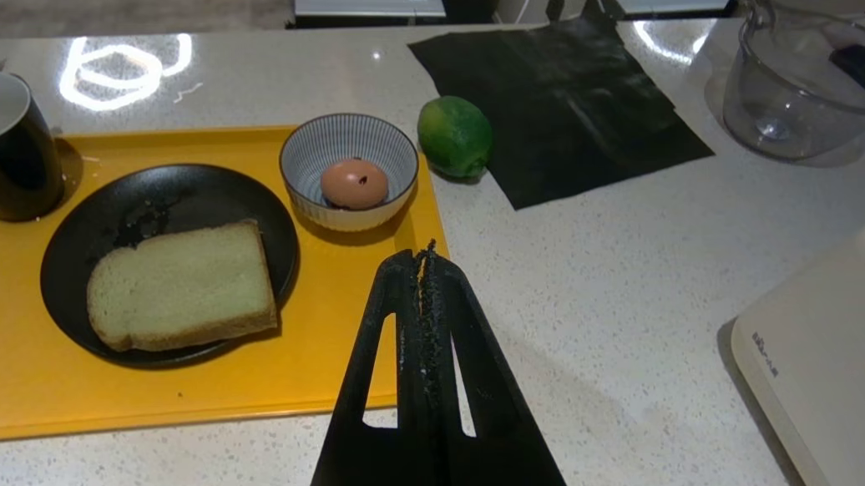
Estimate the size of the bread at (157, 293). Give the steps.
Physical span: about 13.5 cm
Opposite edges: (87, 305), (268, 275)
Apparent span = sqrt((268 - 87)^2 + (305 - 275)^2) = 183 px
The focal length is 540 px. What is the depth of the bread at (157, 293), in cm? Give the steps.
Depth = focal length * physical span / apparent span = 540 * 13.5 / 183 = 39.8 cm
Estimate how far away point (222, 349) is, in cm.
41.1
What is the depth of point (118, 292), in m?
0.404
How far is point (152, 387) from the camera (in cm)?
39.1
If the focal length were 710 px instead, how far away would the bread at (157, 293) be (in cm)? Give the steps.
Depth = focal length * physical span / apparent span = 710 * 13.5 / 183 = 52.4 cm
